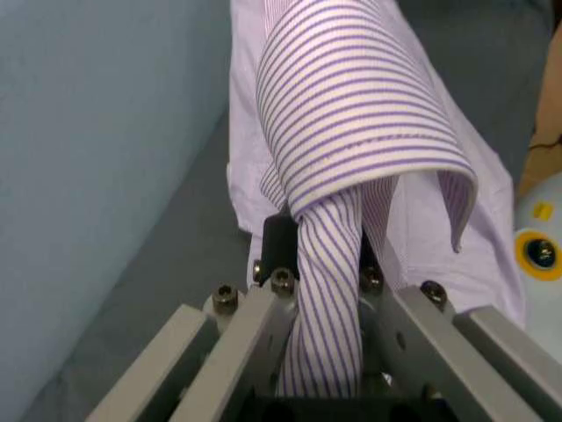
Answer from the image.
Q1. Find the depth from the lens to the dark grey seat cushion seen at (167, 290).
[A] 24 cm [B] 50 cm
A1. B

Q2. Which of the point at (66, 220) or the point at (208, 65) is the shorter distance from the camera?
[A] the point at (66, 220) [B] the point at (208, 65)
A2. A

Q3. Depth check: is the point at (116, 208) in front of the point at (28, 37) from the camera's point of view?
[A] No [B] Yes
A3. A

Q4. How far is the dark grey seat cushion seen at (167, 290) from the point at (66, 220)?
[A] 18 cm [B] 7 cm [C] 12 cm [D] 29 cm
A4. A

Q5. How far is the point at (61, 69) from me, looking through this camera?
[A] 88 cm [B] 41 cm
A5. B

